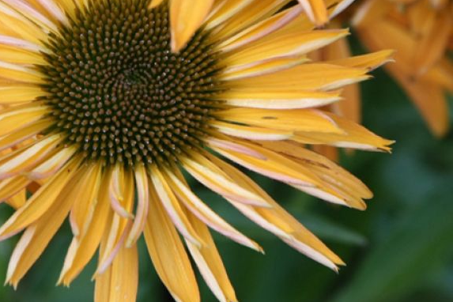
How far does the flower disc florets at (x=129, y=83) lie from the point of view of this shot?
About 10.8 inches.
Quick one: depth of the spot at pixel (x=205, y=171)?
About 10.4 inches.
Estimate depth: the spot at pixel (x=250, y=14).
About 10.6 inches.
Give me the range from the camera to the spot at pixel (x=122, y=123).
About 10.6 inches.
Camera-to-spot at pixel (x=145, y=46) range?
About 10.9 inches.
